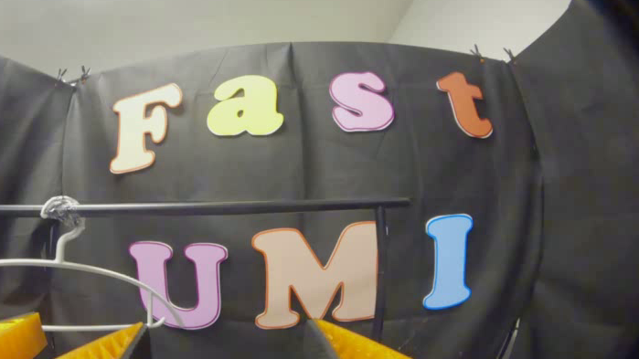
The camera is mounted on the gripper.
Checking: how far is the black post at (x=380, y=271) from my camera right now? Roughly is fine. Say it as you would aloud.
forty-four centimetres
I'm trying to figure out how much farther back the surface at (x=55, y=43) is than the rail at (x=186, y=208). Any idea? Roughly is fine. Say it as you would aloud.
seventy-six centimetres
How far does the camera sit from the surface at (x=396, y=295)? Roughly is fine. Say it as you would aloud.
seventy-three centimetres
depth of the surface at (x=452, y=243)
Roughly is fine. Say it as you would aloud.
seventy-five centimetres
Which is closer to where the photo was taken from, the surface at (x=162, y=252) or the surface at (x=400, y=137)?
the surface at (x=162, y=252)
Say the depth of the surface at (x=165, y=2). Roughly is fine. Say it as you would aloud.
one hundred nineteen centimetres
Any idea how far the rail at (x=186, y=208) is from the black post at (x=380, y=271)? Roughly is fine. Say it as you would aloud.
thirty-one centimetres
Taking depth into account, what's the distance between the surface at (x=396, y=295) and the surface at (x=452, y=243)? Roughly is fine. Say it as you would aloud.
twenty-three centimetres
